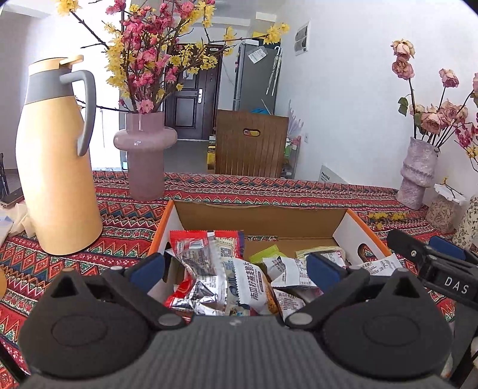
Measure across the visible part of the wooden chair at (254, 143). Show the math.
Real size: about 37.5 cm
Opposite edges: (216, 141), (284, 146)
Size in the image = sqrt((284 - 216)^2 + (146 - 141)^2) = 68 px
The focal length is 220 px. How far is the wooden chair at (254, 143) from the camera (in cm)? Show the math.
Depth = focal length * real size / size in the image = 220 * 37.5 / 68 = 121.3 cm
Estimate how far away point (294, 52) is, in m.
2.062
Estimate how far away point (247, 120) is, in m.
1.160
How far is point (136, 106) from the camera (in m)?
0.391
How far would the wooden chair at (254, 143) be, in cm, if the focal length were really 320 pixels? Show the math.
Depth = focal length * real size / size in the image = 320 * 37.5 / 68 = 176.5 cm
